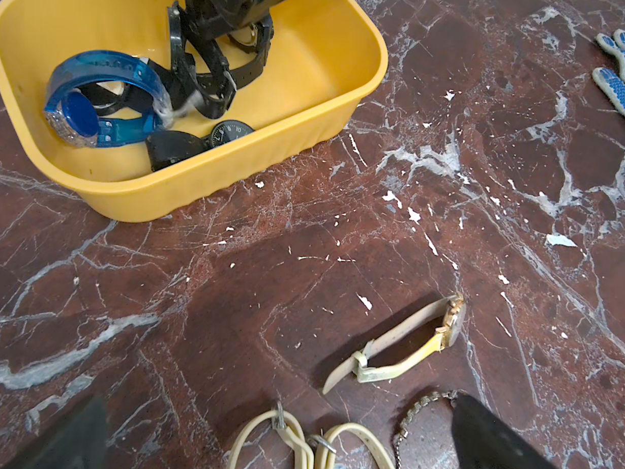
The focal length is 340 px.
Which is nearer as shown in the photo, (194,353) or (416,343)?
(194,353)

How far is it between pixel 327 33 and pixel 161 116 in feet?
0.529

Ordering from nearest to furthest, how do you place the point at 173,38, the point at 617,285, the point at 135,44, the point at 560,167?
1. the point at 173,38
2. the point at 135,44
3. the point at 617,285
4. the point at 560,167

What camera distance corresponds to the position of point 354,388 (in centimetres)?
22.6

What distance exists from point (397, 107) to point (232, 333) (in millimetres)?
243

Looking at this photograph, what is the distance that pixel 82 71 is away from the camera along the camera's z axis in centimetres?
18.2

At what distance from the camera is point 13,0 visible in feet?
0.628

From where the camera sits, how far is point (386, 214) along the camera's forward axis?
0.921ft

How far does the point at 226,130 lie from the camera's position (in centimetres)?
25.5

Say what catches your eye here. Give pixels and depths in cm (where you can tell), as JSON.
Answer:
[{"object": "translucent blue plastic watch", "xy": [80, 115], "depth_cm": 22.0}, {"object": "shallow yellow plastic storage box", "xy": [218, 182], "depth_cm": 23.0}, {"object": "cream strap", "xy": [404, 341], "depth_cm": 24.5}, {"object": "looped beige rubber-strapped watch", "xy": [307, 463], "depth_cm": 18.9}, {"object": "flat black round-faced watch", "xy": [229, 132]}]

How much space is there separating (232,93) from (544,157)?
30.3cm

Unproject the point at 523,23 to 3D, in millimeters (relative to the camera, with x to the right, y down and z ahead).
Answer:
(254, -241, 433)

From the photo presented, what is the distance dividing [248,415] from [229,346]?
0.039 m

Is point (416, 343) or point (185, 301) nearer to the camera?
point (185, 301)

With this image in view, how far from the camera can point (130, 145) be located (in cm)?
24.2

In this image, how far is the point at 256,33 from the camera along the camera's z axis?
267 mm

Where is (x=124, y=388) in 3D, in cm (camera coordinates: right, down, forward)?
(-10.9, 8.4, 19.1)

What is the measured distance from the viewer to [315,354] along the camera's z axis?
22.7 cm
